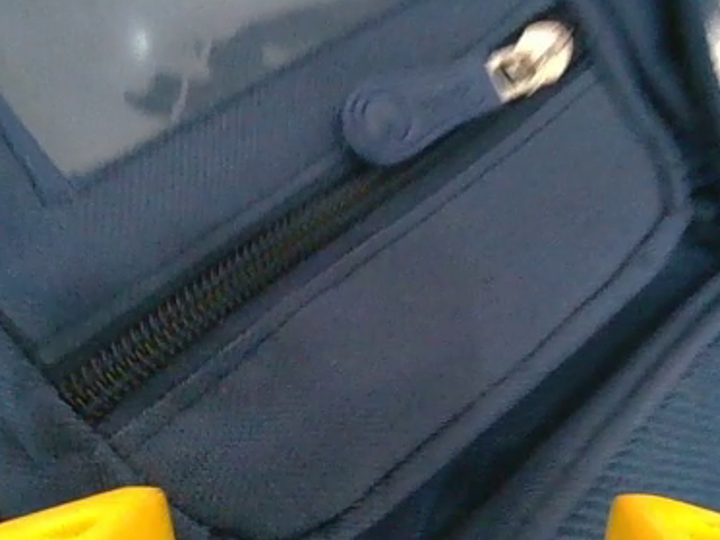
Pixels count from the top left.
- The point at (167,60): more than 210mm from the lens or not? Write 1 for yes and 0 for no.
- 0
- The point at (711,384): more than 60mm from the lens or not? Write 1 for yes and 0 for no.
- 1
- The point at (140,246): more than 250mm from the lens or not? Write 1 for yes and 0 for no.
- 0
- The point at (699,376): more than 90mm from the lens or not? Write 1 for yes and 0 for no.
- 1
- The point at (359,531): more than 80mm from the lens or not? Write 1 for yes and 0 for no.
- 1
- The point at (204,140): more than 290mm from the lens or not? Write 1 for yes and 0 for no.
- 0
